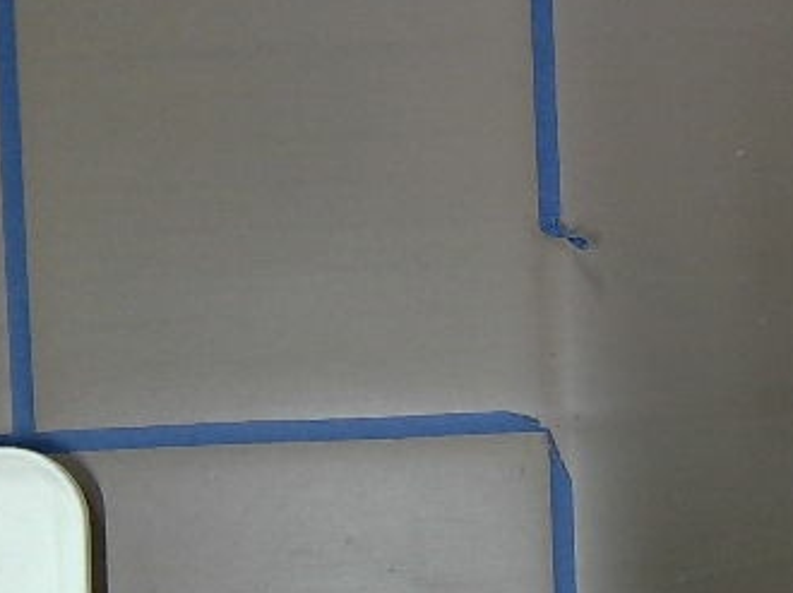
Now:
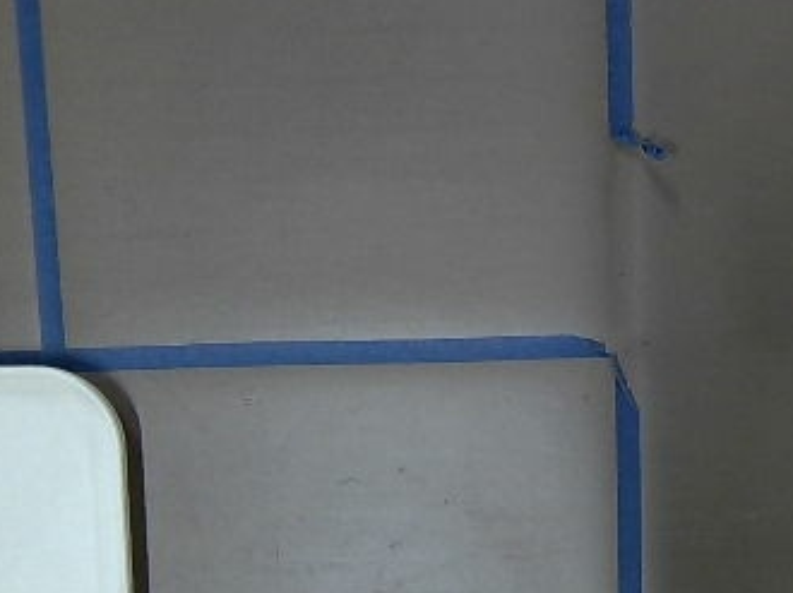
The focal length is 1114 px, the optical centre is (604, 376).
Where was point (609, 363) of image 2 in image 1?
[543, 437]
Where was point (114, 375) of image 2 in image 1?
[80, 456]
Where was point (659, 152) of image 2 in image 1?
[584, 243]
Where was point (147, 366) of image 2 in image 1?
[112, 446]
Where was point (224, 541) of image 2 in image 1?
out of view
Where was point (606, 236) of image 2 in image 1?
[539, 320]
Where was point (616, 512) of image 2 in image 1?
[552, 578]
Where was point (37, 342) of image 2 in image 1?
[9, 425]
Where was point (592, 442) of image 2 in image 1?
[528, 512]
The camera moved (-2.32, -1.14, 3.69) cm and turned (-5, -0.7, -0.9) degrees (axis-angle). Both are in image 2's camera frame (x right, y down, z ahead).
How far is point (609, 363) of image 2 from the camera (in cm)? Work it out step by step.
Same point in image 1: (543, 437)
Lens distortion: small
Corrected for the turn = (543, 437) rotated by (5, 0.7, 0.9) degrees = (557, 339)
Shift in x = 557 − 609 = -52 px
Pixels from centre = 557 − 604 = -47 px
Depth = (focal length × move right − pixels from centre × move ahead) / shift = (1114 × (-2.32) − (-47) × 3.69) / (-52) = (-2584.48 − (-173.43)) / (-52) = -2411.05 / (-52) = 46.4 cm
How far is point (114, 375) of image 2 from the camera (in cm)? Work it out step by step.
Same point in image 1: (80, 456)
Lens distortion: small
Corrected for the turn = (80, 456) rotated by (5, 0.7, 0.9) degrees = (97, 350)
Shift in y = 350 − 375 = -25 px
Pixels from centre = 350 − 376 = -26 px
Depth = (focal length × move down − pixels from centre × move ahead) / shift = (1114 × (-1.14) − (-26) × 3.69) / (-25) = (-1269.96 − (-95.94)) / (-25) = -1174.02 / (-25) = 47.0 cm
